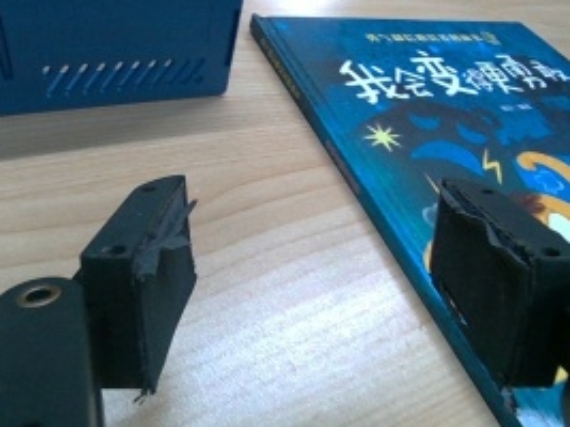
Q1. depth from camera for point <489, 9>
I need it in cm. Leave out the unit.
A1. 36.8

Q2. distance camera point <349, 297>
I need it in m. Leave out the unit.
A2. 0.157

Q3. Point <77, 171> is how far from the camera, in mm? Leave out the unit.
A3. 163

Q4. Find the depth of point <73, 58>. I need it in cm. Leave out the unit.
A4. 16.6

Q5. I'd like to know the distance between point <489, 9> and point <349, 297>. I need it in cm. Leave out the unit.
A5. 31.7

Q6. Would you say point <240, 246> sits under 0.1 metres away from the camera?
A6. No

